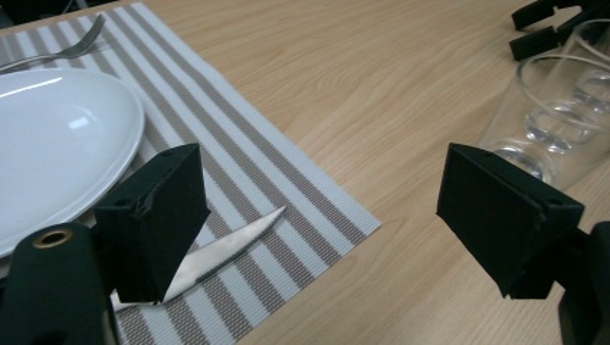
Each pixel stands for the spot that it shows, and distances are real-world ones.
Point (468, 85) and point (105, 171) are 0.344 m apart.
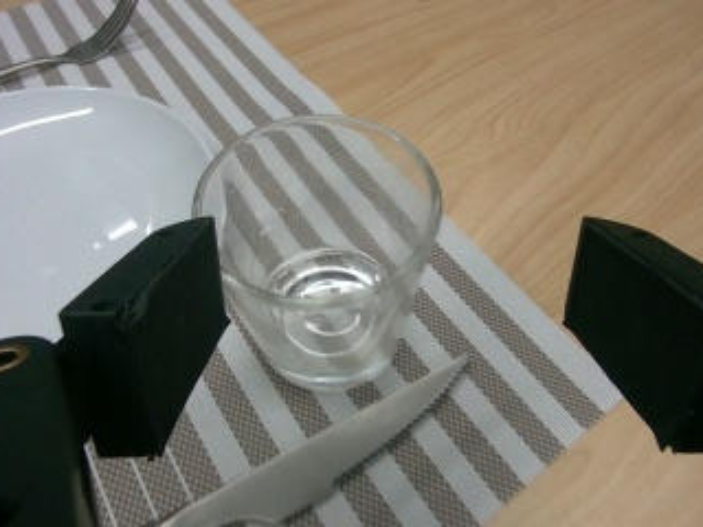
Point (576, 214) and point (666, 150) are 0.082 m apart.
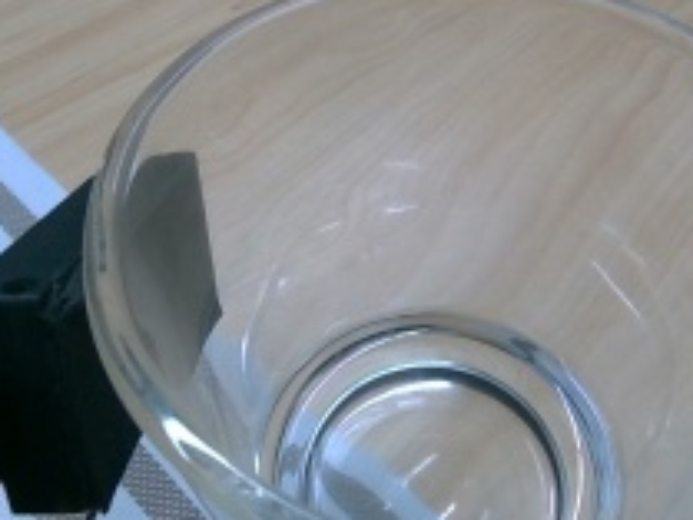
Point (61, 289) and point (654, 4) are 0.370 m apart.
